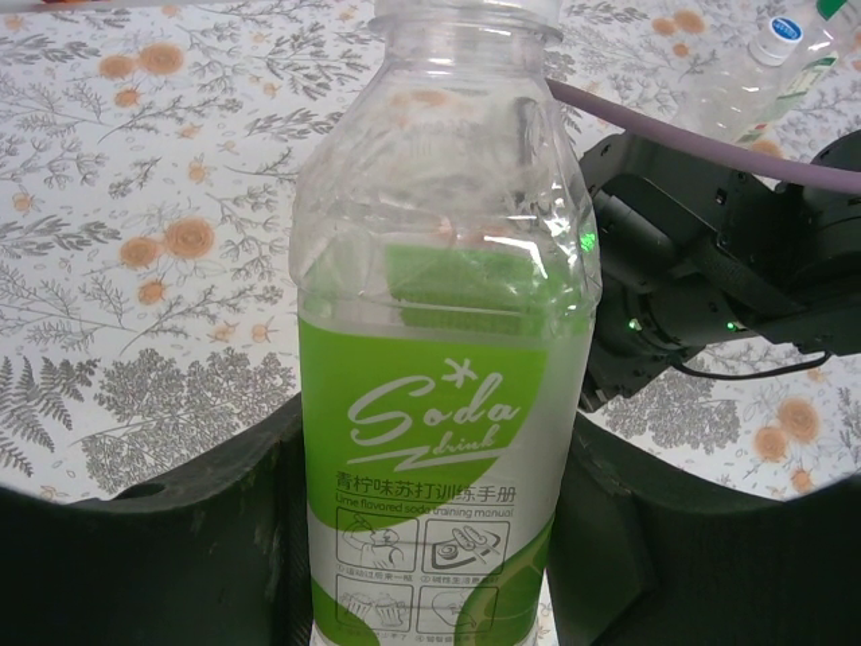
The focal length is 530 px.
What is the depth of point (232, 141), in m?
0.488
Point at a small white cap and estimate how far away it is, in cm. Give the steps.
Location: (775, 43)
Edges: (761, 29), (791, 53)
Size in the image = sqrt((791 - 761)**2 + (53 - 29)**2) = 38 px
Real size ~ 3.1 cm
Distance = focal length * real size / size in the image = 530 * 3.1 / 38 = 43.2 cm
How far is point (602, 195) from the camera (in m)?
0.236
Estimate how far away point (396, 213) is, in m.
0.083
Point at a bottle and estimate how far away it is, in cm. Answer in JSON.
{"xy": [447, 272], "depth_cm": 8.1}
